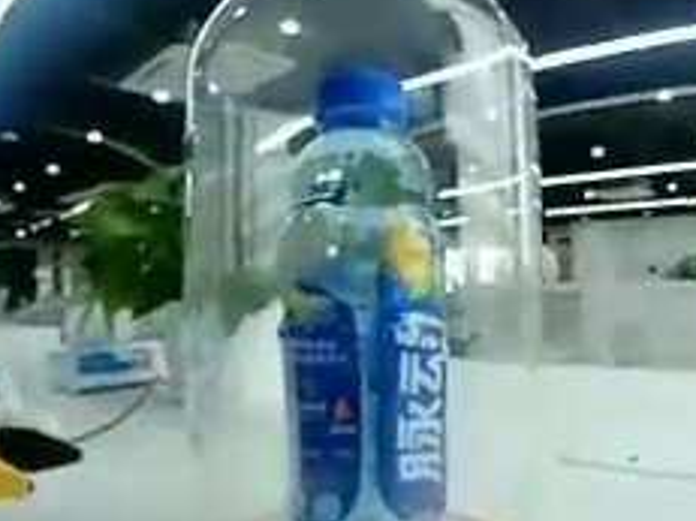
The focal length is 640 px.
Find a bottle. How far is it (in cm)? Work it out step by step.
Position in the image: (357, 257)
Edges: (280, 329), (443, 324)
Size in pixels = sqrt((443 - 280)^2 + (329 - 324)^2) = 163 px
Physical size: about 6.3 cm
Depth = focal length * physical size / size in pixels = 640 * 6.3 / 163 = 24.7 cm
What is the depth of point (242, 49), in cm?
23.4
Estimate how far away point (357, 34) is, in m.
0.24
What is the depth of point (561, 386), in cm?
87.1
